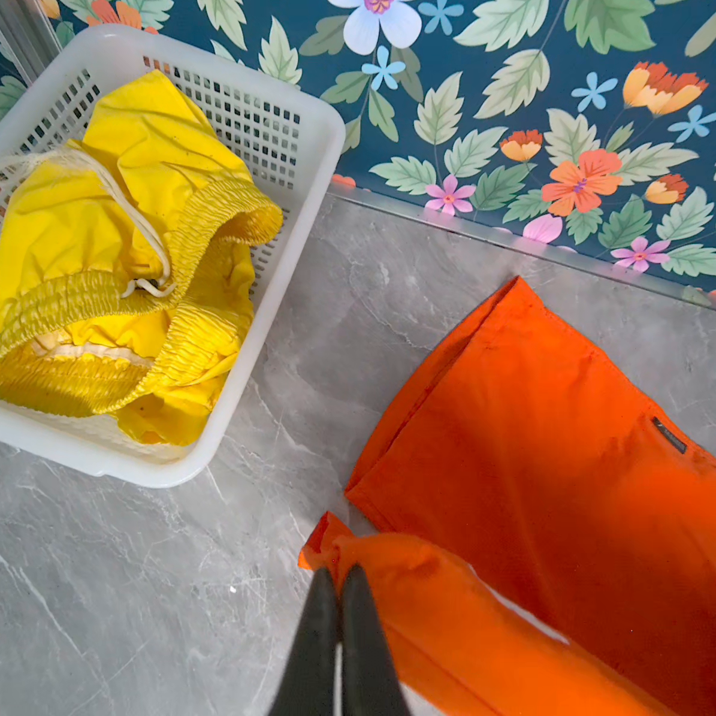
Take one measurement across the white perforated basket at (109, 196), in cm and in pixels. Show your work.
Real span: about 35.9 cm
Opposite edges: (7, 442), (174, 41)
Apparent span = sqrt((174 - 7)^2 + (442 - 41)^2) = 434 px
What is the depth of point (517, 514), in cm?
38.1
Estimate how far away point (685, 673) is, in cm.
35.9
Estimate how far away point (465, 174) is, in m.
0.456
